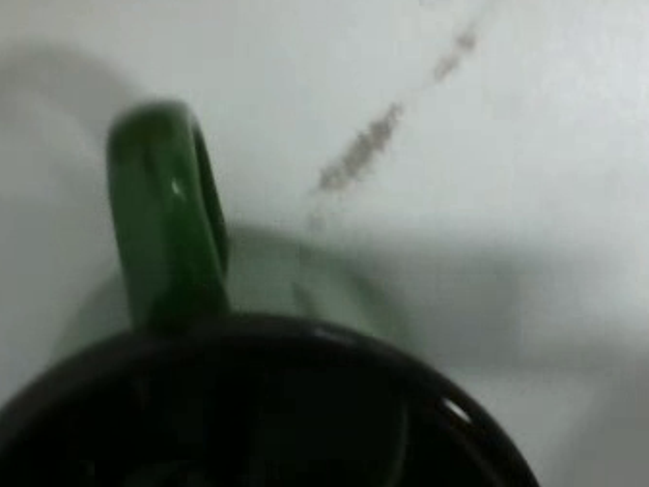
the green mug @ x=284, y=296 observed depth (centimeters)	23.0
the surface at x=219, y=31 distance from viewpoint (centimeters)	21.8
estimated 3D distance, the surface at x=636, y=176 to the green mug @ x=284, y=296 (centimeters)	7.2
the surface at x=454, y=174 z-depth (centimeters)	22.8
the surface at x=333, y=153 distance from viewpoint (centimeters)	22.5
